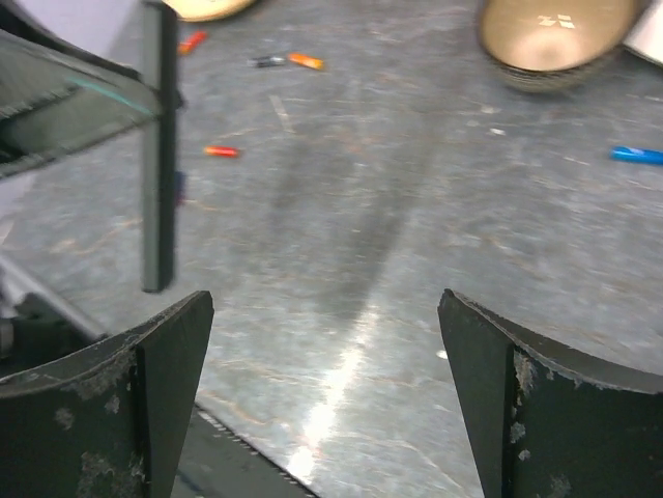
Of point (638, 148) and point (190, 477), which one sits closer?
point (638, 148)

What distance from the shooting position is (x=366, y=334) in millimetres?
355

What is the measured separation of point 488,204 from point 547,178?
0.051 meters

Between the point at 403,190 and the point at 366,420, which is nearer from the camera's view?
the point at 366,420

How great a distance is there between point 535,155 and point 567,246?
84mm

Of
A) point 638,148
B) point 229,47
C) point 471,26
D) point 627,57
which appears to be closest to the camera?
point 638,148

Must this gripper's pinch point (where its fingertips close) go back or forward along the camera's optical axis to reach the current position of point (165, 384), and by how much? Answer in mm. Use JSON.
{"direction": "back", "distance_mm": 42}

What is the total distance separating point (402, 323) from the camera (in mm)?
346

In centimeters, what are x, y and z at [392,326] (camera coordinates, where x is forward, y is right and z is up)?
(34.9, 5.4, -6.6)

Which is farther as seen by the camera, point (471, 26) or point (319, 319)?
point (471, 26)

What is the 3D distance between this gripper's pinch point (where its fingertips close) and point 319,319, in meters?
0.230

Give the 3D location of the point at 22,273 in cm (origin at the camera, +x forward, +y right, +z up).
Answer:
(54.9, -42.1, -3.2)

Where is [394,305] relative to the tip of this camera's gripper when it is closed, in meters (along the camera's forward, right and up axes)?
(0.204, 0.058, -0.030)

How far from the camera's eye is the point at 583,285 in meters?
0.305

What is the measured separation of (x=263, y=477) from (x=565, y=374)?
344 mm

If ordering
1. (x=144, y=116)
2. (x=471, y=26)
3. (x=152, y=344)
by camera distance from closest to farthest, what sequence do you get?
(x=152, y=344), (x=144, y=116), (x=471, y=26)

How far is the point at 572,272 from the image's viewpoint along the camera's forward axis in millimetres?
310

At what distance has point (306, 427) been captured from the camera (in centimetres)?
35.1

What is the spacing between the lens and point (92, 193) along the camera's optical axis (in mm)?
543

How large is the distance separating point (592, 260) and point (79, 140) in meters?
0.349

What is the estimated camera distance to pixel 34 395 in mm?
62

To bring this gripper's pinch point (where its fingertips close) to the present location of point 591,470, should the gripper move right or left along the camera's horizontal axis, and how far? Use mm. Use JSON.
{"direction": "right", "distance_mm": 46}

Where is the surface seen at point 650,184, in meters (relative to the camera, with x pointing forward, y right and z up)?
(0.307, 0.246, 0.050)

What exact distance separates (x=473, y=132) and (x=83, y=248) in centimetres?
48.7

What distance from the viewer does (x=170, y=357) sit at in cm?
11.1

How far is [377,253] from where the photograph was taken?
0.372m

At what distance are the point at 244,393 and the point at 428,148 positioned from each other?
289mm
